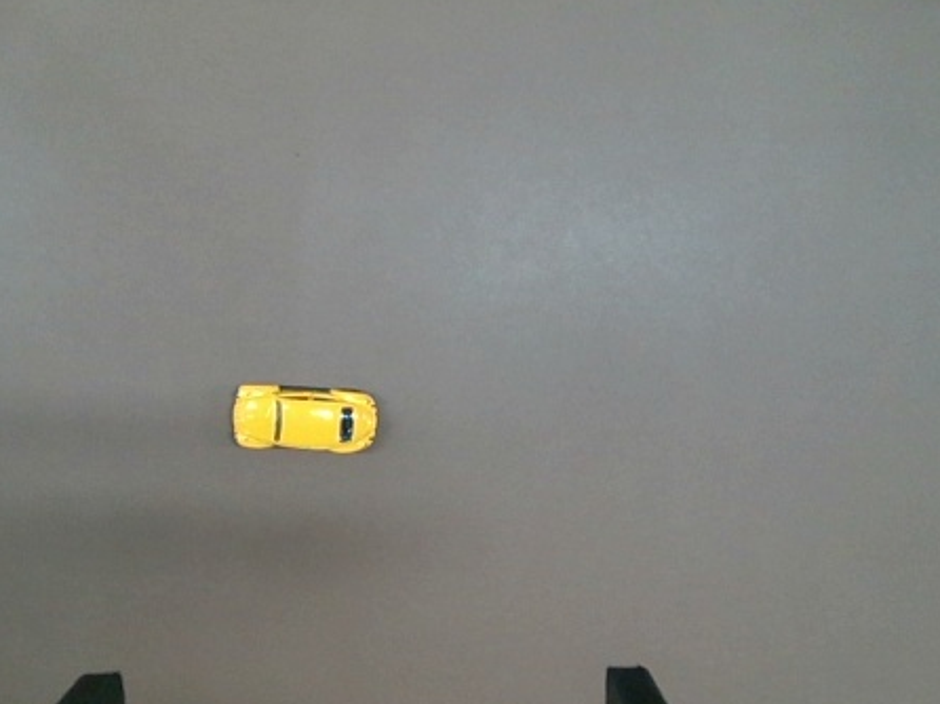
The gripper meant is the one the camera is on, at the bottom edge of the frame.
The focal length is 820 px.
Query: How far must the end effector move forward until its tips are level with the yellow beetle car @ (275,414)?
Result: 0.424 m
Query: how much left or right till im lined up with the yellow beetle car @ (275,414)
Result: 0.091 m left
